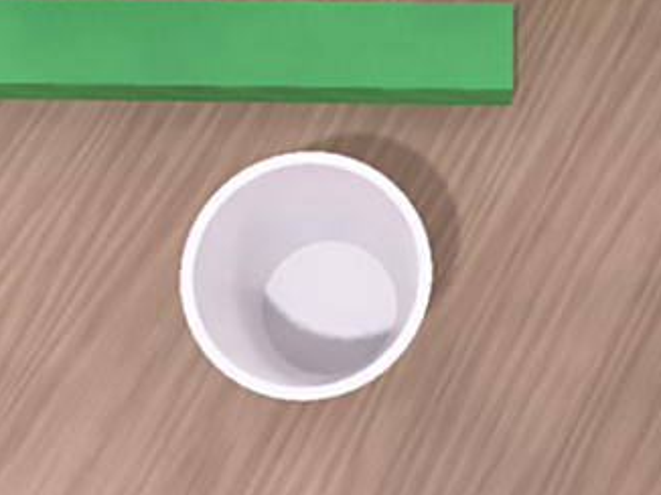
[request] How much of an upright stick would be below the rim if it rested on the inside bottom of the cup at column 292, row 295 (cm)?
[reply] 4.0
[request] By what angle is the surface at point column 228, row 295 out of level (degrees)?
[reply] 80
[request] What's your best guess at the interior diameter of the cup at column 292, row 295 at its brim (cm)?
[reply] 4.3
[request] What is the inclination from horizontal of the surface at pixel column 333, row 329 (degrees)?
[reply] 0
